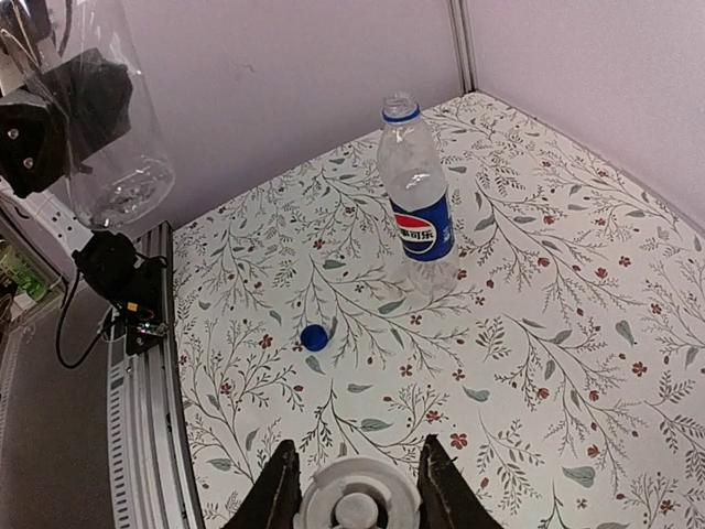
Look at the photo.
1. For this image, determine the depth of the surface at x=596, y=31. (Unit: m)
0.395
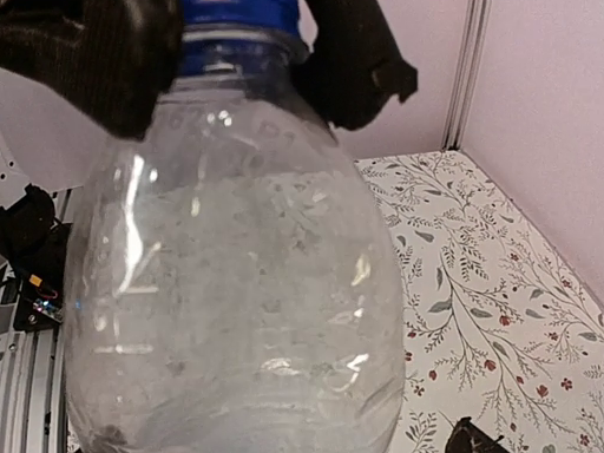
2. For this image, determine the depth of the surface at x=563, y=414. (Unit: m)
0.357
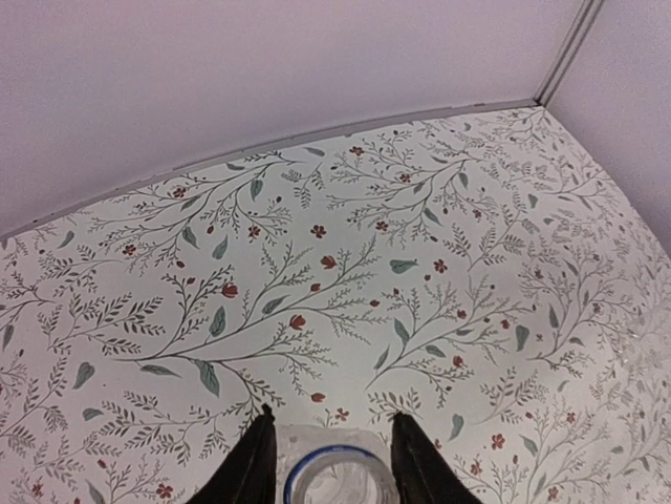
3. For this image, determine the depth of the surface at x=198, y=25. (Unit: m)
0.297
